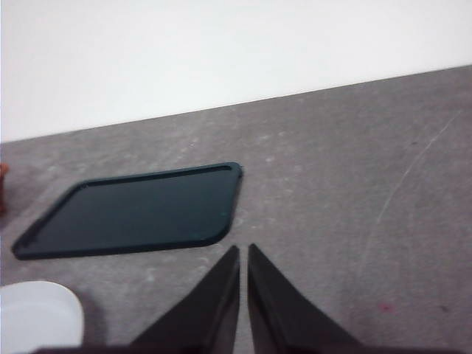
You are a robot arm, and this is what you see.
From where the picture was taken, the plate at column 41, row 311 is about 29.8 cm away.
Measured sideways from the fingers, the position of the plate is 18.0 cm left.
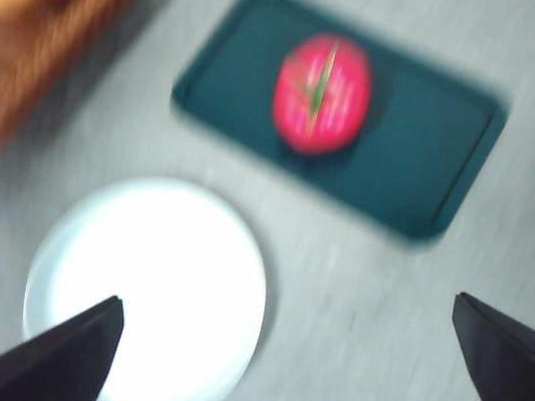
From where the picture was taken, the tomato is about 32.7 cm away.
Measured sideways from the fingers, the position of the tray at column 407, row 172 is 10.1 cm right.
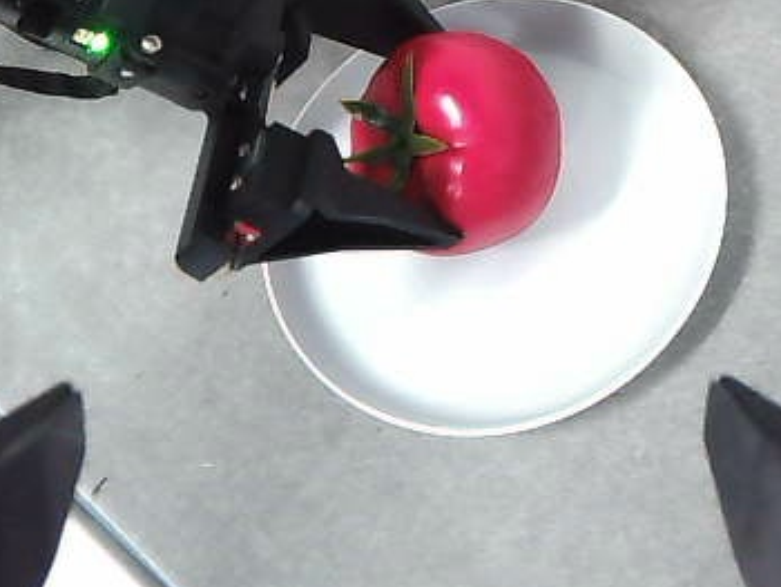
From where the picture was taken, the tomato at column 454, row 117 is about 33.0 cm away.
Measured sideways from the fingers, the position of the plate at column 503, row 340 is 4.0 cm right.
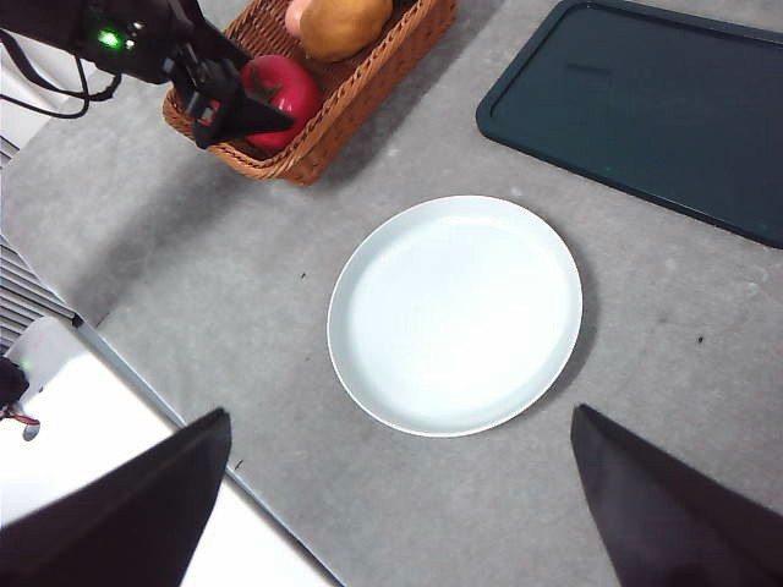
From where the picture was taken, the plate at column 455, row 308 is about 40.5 cm away.
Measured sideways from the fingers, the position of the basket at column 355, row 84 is 3.8 cm left.
